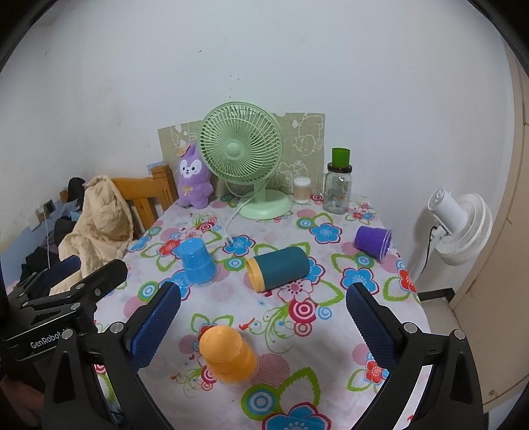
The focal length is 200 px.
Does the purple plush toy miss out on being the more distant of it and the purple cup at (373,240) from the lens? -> No.
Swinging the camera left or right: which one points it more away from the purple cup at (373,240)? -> Left.
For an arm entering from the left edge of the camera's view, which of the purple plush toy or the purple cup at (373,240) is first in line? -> The purple plush toy.
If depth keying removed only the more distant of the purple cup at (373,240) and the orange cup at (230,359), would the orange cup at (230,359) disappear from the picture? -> No.
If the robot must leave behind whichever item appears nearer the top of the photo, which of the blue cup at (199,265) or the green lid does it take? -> The blue cup.
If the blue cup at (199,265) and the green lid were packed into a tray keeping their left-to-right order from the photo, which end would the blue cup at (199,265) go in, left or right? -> Left.
